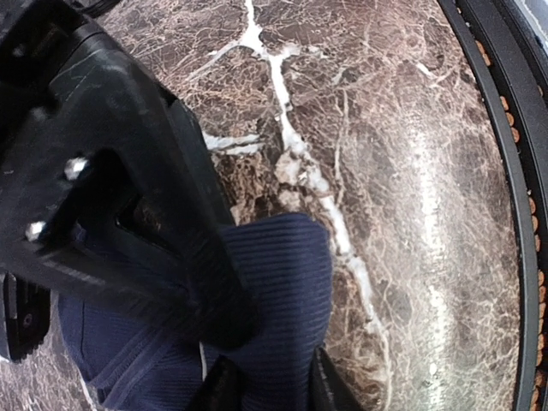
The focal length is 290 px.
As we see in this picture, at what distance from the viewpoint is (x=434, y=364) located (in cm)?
9.2

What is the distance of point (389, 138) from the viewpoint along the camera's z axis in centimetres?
11.5

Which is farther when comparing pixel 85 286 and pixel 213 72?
pixel 213 72

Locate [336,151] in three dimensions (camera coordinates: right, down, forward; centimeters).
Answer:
(3.0, -2.3, 12.0)

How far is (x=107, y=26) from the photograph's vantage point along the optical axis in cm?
19.5

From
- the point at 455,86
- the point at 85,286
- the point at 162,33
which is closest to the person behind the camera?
the point at 85,286

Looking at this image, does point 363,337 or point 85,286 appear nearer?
point 85,286

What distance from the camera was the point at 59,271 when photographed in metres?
0.059

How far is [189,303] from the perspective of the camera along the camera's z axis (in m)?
0.074

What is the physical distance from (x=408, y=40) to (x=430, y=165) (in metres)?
0.069

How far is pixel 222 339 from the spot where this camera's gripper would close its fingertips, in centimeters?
2.7

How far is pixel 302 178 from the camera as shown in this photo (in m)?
0.122

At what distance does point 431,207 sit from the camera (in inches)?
4.15

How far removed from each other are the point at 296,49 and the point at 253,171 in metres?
0.070

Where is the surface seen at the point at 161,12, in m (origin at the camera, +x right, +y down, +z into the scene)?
(-0.078, -0.145, 0.176)

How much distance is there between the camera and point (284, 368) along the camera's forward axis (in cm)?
7.4

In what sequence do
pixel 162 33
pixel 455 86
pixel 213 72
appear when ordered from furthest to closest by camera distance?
pixel 162 33 → pixel 213 72 → pixel 455 86

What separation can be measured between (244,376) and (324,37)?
0.505 ft

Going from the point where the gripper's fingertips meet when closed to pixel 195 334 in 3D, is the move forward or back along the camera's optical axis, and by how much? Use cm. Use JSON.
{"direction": "back", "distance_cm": 1.8}

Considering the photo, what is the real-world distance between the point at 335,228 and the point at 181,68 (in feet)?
0.411

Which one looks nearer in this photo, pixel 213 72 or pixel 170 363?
pixel 170 363

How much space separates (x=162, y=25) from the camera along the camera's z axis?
17.2 cm

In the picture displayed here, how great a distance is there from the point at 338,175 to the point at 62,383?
212 millimetres

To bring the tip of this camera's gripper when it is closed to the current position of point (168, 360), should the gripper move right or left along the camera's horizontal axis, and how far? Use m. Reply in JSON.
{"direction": "left", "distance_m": 0.044}

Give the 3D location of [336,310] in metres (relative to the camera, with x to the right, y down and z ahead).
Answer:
(0.027, 0.040, 0.108)

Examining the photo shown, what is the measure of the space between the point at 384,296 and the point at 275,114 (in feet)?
0.302

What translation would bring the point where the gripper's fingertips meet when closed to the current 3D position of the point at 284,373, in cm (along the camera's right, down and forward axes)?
(0.3, -0.7, -1.8)
